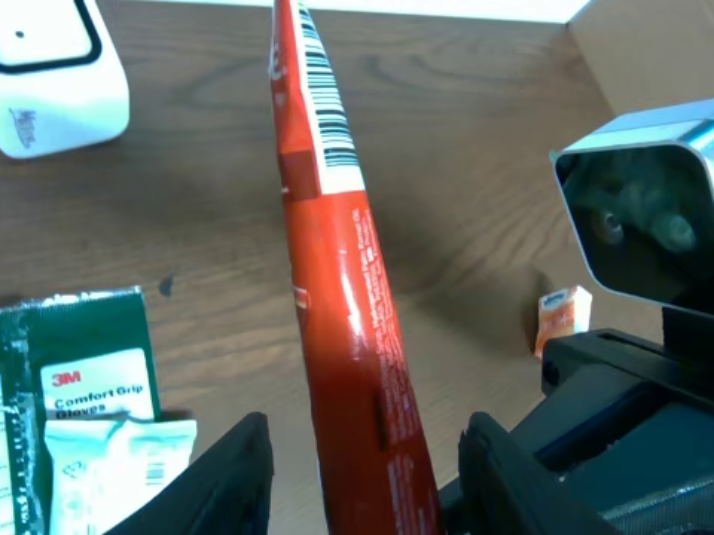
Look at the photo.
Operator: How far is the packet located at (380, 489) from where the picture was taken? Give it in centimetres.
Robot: 7.9 cm
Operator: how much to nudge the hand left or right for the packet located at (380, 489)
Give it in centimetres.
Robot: 0.4 cm to the right
